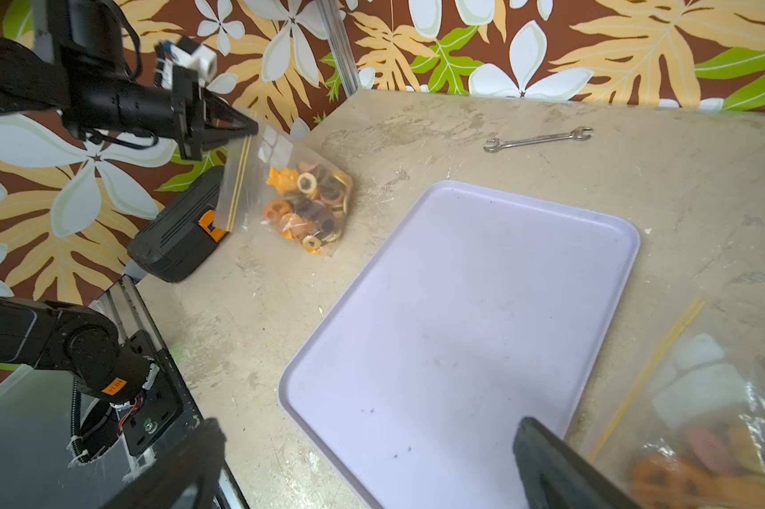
distance, fingertips to the ziploc bag at (690, 442): 28.9 cm
the lilac rectangular tray at (456, 342) sideways distance from gripper: 9.6 cm to the right
